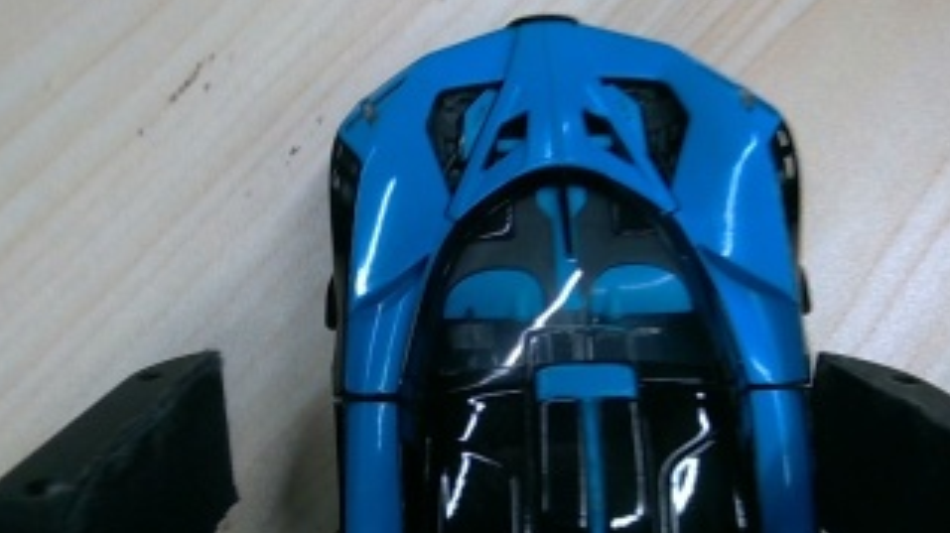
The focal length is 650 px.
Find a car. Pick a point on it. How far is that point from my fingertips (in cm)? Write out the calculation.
Where the fingertips would meet: at (510, 379), depth ≈ 11.4 cm
Car: at (567, 284), depth ≈ 8.1 cm
Forward = object depth − fingertip depth = 8.1 − 11.4 = -3.3 cm
Right of the fingertips ≈ 0.4 cm
Down from the fingertips ≈ -1.4 cm
Total distance = √(forward² + right² + down²) = √((-3.3)² + 0.4² + (-1.4)²) = 3.6 cm
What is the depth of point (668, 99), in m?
0.087
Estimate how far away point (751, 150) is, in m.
0.083
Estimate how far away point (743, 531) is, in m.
0.076
